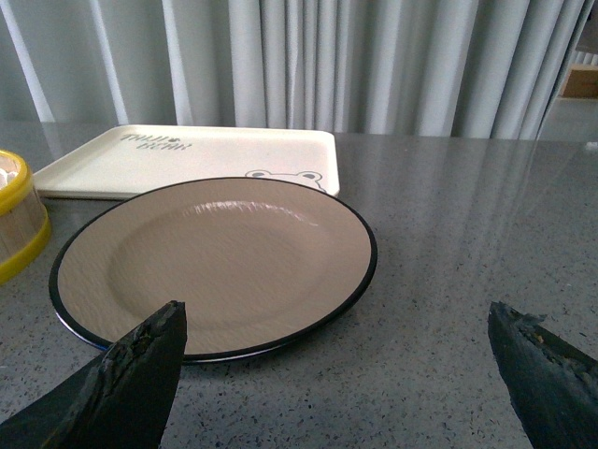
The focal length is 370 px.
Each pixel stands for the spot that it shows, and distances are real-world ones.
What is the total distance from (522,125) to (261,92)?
1.574ft

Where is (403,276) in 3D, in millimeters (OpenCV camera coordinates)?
(89, 41, 319)

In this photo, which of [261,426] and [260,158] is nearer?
[261,426]

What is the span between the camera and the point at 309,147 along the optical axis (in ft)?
1.976

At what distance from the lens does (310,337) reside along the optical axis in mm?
256

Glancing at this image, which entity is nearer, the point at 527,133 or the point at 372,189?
the point at 372,189

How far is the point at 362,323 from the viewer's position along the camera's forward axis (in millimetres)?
269

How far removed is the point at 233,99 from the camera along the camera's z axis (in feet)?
2.278

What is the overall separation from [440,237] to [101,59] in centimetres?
65.5

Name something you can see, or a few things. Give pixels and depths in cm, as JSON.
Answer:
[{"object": "cream tray", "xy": [197, 154], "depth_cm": 57.6}, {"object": "tan plate", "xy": [216, 257], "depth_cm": 30.6}, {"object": "grey speckled tabletop", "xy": [467, 243], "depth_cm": 36.7}]

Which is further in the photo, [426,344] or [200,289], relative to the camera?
[200,289]

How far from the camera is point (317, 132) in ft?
2.083

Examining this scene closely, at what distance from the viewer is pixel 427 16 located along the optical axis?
0.613 meters

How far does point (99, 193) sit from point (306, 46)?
402 mm

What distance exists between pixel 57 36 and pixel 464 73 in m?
0.726

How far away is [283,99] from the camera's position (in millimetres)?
667

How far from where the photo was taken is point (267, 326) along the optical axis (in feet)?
0.691

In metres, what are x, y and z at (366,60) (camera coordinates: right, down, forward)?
(0.118, -0.296, 0.650)
